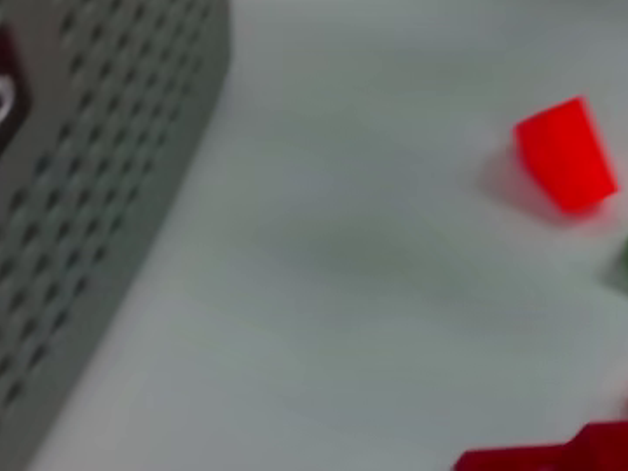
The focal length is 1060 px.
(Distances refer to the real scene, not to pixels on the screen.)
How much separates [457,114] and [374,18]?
5.6 cm

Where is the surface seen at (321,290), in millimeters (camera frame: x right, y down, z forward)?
(2, 16, 304)

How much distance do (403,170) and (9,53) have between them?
6.30 inches

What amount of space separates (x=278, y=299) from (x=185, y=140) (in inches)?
2.11

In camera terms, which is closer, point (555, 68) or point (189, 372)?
point (189, 372)

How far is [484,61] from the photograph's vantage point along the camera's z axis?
370 mm

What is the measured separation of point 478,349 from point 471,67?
0.12 m

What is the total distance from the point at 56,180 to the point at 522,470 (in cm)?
12.8

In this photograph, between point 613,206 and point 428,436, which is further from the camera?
point 613,206

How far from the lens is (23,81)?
20.7 cm

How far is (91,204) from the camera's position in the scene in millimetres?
249

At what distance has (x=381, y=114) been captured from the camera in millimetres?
352

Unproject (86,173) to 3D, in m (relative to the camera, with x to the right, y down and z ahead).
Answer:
(-0.051, -0.014, 0.242)

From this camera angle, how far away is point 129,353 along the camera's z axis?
0.29 metres

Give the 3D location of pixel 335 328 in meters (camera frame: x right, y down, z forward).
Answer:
(0.006, 0.026, 0.296)

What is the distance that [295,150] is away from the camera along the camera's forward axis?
0.34 meters

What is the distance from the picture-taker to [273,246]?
0.31 m

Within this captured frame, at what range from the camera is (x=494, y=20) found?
1.265 feet

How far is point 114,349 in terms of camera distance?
0.952 feet

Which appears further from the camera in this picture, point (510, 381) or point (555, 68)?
point (555, 68)

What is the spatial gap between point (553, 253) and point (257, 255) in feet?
0.29
